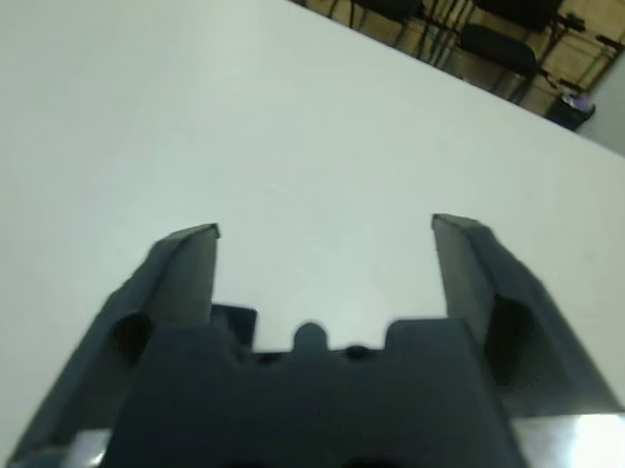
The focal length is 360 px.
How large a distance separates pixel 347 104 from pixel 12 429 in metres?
0.384

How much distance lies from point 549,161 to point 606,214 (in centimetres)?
9.2

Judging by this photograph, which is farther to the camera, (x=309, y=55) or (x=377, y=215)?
(x=309, y=55)

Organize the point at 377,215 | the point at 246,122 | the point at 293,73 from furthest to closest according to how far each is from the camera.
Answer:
the point at 293,73 → the point at 246,122 → the point at 377,215

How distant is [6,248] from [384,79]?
1.449 feet

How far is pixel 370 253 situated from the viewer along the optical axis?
263mm

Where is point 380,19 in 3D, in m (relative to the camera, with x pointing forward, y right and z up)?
(2.638, 0.500, 1.562)

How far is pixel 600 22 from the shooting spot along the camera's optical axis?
220.8 cm

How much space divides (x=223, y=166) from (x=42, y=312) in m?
0.155

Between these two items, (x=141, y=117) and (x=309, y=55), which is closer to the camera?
(x=141, y=117)

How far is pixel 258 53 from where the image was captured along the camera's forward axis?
17.28 inches

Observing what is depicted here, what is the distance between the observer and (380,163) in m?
0.345

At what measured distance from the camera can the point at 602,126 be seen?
241.9 centimetres

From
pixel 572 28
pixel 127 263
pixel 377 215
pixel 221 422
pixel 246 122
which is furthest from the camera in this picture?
pixel 572 28

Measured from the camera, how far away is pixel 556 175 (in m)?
0.416

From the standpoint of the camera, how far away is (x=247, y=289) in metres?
0.219

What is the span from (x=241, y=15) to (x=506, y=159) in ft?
1.324

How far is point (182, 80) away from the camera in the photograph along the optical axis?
0.358 metres

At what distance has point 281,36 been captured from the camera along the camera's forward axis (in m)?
0.493

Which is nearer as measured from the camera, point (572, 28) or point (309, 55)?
point (309, 55)

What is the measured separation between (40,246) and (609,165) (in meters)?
0.622

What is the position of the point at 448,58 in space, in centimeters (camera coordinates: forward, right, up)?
(253.7, 96.2, 123.9)

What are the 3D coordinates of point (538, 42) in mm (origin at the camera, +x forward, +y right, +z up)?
(2344, 1489, 1262)
